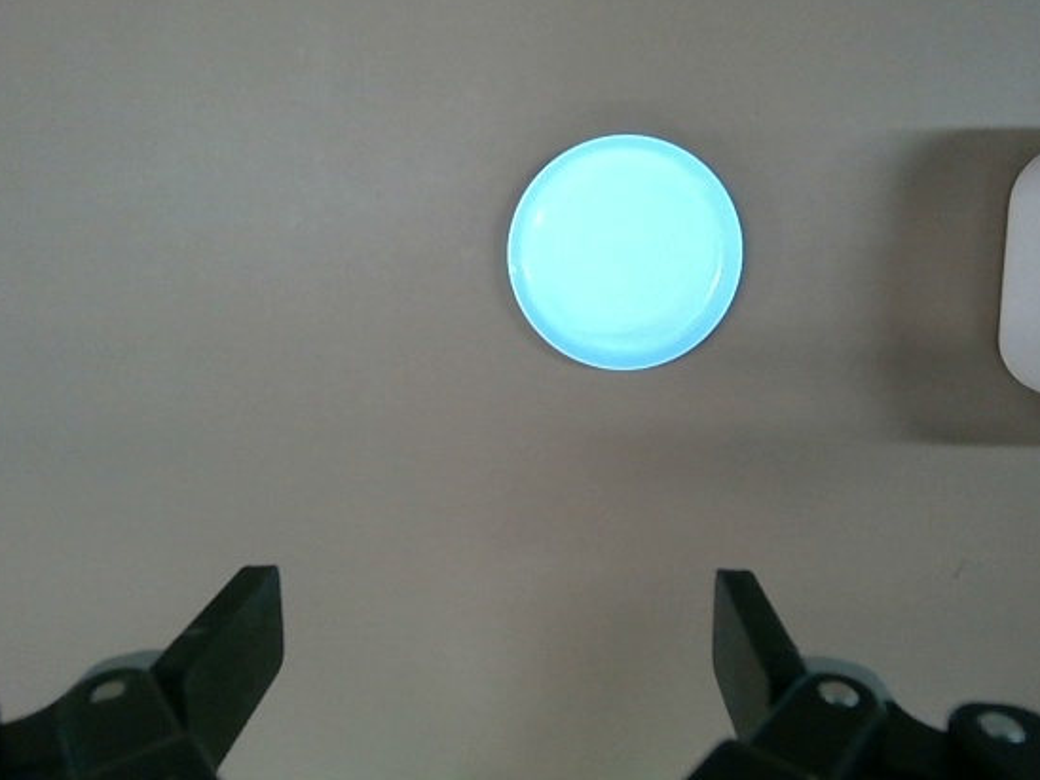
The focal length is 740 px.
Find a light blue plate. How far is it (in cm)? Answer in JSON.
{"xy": [627, 238], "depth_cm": 59.4}
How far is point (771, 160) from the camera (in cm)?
59.2
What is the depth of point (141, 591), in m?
0.648
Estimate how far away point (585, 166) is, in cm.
58.6
